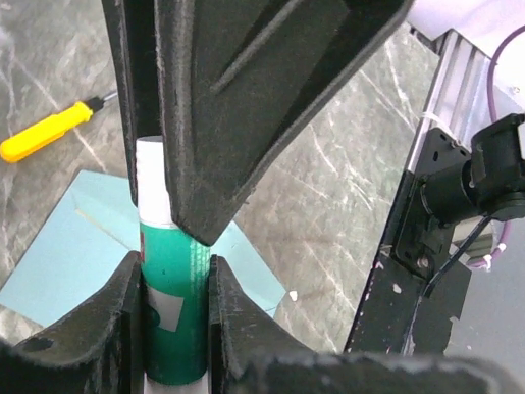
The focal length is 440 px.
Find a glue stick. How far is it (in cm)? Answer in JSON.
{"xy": [175, 256], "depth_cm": 11.5}
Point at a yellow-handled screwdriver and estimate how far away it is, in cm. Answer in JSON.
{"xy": [47, 131], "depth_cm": 37.2}
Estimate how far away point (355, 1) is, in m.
0.110
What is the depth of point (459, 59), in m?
0.635
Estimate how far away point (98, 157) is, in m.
0.400
